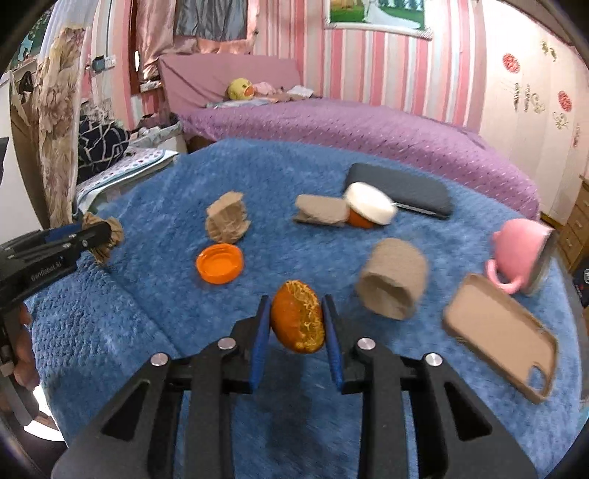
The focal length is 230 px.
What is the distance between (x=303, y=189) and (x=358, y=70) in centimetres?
281.3

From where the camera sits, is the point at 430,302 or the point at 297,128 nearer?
the point at 430,302

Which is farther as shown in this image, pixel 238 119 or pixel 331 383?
pixel 238 119

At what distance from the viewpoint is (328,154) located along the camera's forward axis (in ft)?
1.252

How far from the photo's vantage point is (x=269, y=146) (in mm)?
425

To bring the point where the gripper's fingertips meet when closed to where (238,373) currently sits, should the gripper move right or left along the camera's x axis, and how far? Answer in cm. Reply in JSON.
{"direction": "left", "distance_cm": 2.0}

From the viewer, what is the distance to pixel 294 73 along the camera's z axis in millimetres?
2367

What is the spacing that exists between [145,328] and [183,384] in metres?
0.102

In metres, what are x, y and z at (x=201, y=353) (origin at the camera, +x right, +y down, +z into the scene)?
(-0.033, 0.039, 0.067)

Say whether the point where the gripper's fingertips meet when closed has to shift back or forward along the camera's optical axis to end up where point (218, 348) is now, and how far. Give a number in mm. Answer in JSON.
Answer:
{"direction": "back", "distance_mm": 58}

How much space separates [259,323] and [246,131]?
117.9cm

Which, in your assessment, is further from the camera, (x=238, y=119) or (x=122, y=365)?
(x=238, y=119)

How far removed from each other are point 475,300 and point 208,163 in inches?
17.26

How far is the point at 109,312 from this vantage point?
13.8cm

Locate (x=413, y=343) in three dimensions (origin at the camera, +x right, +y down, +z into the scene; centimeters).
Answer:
(8.4, 7.2, 13.4)

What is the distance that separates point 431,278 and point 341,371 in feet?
0.523

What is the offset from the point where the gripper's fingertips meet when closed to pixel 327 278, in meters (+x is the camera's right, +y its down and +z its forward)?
(0.025, -0.007, 0.057)

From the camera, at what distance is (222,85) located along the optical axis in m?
1.538

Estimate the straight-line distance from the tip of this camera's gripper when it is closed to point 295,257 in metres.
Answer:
0.080

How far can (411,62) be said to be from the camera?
173.6 cm

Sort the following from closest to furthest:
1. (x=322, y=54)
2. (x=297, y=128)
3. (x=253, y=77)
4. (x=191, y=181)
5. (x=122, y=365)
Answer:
(x=122, y=365)
(x=191, y=181)
(x=297, y=128)
(x=253, y=77)
(x=322, y=54)

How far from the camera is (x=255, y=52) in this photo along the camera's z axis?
1809 millimetres

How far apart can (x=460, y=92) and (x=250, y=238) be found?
2.933 m

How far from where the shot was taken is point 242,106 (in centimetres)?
139.9

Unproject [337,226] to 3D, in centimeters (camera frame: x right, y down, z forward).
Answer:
(4.5, -1.7, 24.1)

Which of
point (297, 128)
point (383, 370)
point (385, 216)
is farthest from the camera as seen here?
point (297, 128)

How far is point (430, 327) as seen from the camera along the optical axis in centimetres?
14.2
